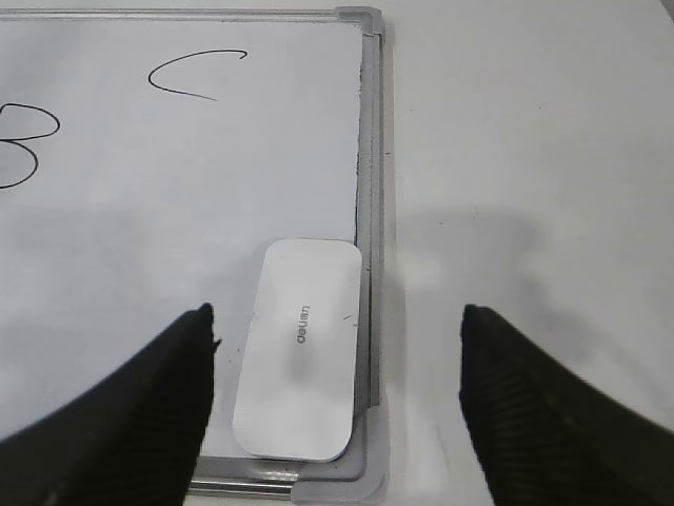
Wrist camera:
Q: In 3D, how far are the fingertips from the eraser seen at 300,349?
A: approximately 17.2 cm
